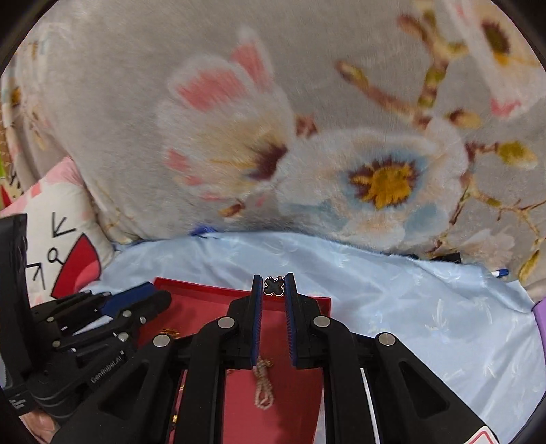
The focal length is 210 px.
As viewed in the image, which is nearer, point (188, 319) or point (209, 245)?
point (188, 319)

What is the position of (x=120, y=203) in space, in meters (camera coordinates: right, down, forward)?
(-0.306, -0.052, 0.339)

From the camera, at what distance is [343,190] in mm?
209

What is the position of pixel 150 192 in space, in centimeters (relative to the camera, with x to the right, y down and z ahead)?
(-20.2, -6.1, 29.9)

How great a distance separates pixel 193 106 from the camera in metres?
0.165

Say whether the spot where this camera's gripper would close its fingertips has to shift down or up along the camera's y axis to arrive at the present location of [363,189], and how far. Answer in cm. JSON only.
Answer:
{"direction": "up", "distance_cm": 7.7}

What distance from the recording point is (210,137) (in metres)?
0.193

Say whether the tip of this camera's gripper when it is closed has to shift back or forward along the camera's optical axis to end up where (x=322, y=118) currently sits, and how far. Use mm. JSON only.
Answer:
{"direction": "forward", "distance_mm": 27}

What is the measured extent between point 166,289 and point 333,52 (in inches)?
13.68

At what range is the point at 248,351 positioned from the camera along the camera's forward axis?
0.062m

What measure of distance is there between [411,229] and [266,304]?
203 millimetres

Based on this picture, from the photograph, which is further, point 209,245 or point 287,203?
point 209,245

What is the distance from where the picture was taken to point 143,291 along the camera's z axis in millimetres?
155

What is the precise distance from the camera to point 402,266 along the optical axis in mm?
236

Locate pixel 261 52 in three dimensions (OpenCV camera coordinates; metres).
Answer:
(-0.009, -0.131, 0.116)

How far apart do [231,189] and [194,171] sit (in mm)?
52

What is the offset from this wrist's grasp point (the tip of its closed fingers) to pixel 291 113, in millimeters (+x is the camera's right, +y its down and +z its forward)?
(13, -133, 29)

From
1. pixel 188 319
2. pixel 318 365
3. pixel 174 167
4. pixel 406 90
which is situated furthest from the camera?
pixel 188 319

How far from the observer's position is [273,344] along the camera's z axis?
0.226 meters

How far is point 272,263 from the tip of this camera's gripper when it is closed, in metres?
0.153

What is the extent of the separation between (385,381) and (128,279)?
1.423 ft

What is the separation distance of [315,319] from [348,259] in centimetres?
19.3

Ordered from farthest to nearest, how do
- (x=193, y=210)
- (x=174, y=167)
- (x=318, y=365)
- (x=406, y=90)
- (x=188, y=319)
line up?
(x=193, y=210) > (x=188, y=319) > (x=174, y=167) > (x=406, y=90) > (x=318, y=365)

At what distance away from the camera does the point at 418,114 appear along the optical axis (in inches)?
4.65

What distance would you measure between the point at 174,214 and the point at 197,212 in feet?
0.189

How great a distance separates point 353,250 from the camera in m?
0.262
